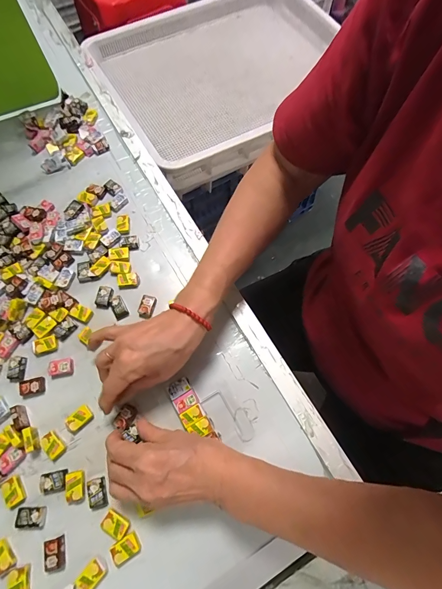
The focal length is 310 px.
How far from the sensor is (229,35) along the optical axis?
0.892m

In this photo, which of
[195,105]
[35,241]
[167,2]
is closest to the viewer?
[35,241]

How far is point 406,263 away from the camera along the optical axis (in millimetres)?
226

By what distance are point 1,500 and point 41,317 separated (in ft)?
0.634

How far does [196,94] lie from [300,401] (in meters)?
0.772

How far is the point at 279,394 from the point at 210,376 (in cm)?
8.2

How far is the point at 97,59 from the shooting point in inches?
33.24

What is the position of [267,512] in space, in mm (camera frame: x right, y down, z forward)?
(37, 174, 246)

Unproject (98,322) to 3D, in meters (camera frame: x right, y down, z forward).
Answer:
(-0.154, 0.035, 0.387)

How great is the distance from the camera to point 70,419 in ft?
1.107

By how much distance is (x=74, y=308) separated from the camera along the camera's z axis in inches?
15.21

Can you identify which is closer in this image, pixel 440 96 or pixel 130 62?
pixel 440 96

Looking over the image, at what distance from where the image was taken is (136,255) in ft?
1.372

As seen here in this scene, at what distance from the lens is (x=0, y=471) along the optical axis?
322 millimetres

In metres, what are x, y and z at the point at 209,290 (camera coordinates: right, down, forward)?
(-0.012, -0.004, 0.317)

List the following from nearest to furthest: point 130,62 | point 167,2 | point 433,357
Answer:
point 433,357
point 130,62
point 167,2

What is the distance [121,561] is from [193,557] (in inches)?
2.63

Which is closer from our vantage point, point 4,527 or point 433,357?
point 433,357

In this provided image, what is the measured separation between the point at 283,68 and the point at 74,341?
879mm

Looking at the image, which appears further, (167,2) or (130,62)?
(167,2)

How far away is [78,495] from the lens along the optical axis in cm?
31.2

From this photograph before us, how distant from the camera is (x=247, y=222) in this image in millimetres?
335

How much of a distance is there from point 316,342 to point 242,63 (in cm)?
80.3
